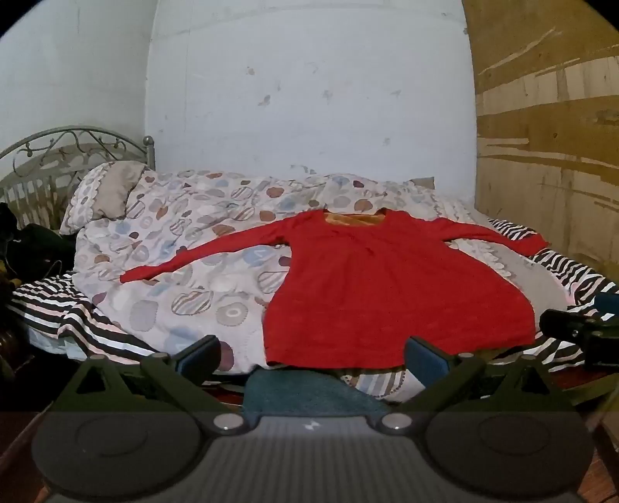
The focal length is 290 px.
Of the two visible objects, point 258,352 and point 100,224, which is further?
point 100,224

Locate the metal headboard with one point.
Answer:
[73, 147]

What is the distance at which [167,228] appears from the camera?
0.758m

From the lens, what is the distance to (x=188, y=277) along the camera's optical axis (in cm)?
54.0

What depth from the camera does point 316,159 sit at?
173.8 cm

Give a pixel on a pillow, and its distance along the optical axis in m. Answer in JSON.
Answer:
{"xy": [104, 193], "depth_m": 0.833}

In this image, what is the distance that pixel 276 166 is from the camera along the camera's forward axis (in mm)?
1782

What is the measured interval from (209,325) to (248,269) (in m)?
0.162

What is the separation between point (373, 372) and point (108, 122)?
6.592 ft

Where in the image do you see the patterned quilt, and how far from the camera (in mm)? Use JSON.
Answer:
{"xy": [183, 243], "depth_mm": 699}

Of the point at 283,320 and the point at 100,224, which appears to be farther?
the point at 100,224

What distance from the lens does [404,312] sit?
36.8 cm

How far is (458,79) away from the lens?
1402 mm

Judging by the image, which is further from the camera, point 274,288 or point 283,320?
point 274,288

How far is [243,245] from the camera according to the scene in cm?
64.3

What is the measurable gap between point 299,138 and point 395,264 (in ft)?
4.834

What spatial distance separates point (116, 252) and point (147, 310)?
1.419 ft

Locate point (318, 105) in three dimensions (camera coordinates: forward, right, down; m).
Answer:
(1.608, 0.033, -1.029)

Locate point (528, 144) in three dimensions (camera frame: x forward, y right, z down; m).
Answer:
(0.961, 1.004, -0.577)

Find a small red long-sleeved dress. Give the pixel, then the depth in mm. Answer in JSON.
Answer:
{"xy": [387, 286], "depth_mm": 435}

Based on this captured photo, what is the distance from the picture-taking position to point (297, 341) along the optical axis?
33.3 centimetres
